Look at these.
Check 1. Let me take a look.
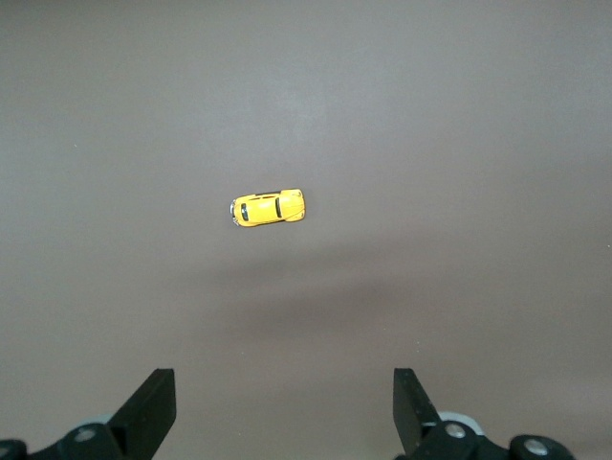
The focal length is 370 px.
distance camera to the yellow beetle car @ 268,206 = 53.9 cm
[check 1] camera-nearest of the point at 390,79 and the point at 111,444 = the point at 111,444
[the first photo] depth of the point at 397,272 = 59.0 cm
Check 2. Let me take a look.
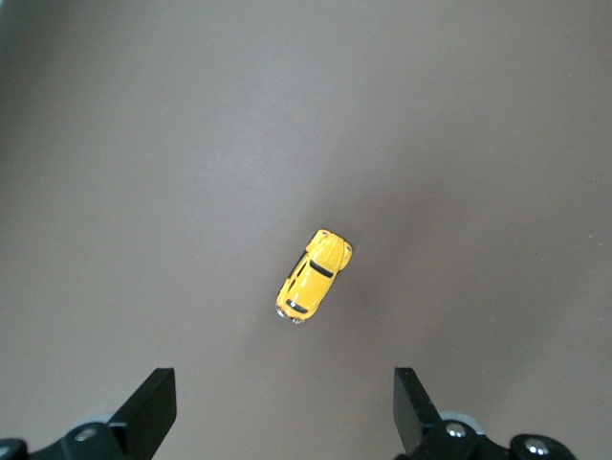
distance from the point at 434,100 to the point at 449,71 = 3.5 cm
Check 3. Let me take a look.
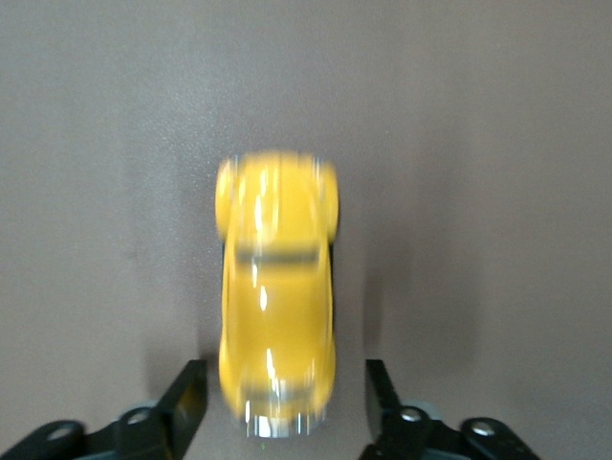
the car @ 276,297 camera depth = 12.3 cm
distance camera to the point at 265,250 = 12.3 cm
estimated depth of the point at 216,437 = 16.0 cm
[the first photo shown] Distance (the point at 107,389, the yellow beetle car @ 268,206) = 41.9 cm
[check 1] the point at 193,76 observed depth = 53.5 cm
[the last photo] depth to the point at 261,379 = 12.5 cm
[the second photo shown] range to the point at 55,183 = 40.9 cm
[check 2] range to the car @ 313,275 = 40.0 cm
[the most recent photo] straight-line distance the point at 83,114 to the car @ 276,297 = 11.0 cm
